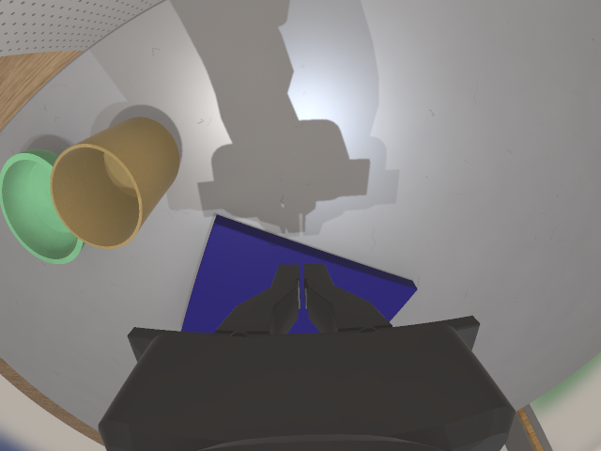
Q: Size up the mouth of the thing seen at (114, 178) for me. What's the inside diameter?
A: 44 mm
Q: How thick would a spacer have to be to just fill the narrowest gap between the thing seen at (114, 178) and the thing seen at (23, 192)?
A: 11 mm
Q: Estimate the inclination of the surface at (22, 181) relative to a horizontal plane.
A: 56 degrees
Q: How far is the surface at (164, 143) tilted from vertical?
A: 0 degrees
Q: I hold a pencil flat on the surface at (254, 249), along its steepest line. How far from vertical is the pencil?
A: 90 degrees
